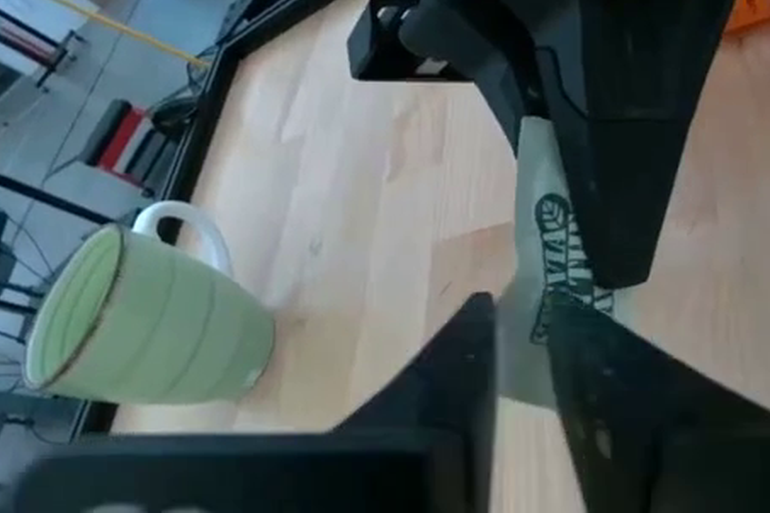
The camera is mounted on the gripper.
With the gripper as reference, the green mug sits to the left.
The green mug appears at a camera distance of 26.7 cm.
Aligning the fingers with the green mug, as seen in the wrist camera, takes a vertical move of 9.1 cm down.
